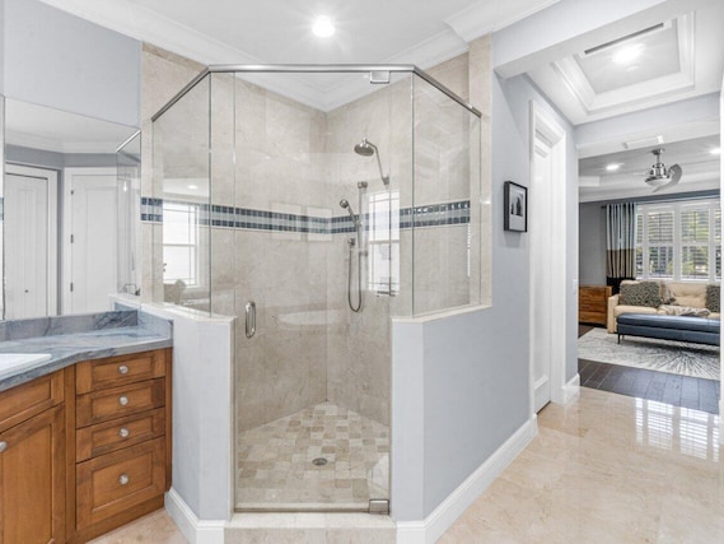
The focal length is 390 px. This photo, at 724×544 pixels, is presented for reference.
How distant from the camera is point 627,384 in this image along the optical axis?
405 cm

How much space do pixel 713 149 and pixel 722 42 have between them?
347 centimetres

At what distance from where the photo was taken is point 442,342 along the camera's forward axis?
188 cm

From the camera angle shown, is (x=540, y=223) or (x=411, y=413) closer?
(x=411, y=413)

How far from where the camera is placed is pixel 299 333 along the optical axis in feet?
8.47

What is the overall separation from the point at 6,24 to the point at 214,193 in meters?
1.24

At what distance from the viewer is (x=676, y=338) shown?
5.54 meters

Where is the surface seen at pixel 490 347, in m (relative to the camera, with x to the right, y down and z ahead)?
(0.75, 0.44, 2.30)

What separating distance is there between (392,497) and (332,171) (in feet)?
6.03

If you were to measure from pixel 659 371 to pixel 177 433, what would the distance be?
16.5 feet

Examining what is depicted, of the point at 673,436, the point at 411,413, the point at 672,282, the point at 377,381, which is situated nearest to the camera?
the point at 411,413

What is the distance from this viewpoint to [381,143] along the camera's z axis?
240cm

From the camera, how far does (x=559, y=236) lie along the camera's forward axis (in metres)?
3.44

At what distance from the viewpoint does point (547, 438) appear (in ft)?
9.17

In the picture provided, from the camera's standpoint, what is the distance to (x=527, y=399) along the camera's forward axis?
2736mm

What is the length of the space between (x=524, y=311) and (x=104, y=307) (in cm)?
267

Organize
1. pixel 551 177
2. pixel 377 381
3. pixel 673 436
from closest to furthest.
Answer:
1. pixel 377 381
2. pixel 673 436
3. pixel 551 177

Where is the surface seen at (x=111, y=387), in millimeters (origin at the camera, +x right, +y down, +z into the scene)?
(-1145, 528, 1735)

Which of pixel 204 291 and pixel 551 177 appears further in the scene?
pixel 551 177

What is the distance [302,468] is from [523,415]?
1.54 m

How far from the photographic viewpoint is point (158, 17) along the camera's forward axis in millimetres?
2238

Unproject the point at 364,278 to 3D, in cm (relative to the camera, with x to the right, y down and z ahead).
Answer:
(1, 4, 252)

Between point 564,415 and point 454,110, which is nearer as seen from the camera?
point 454,110
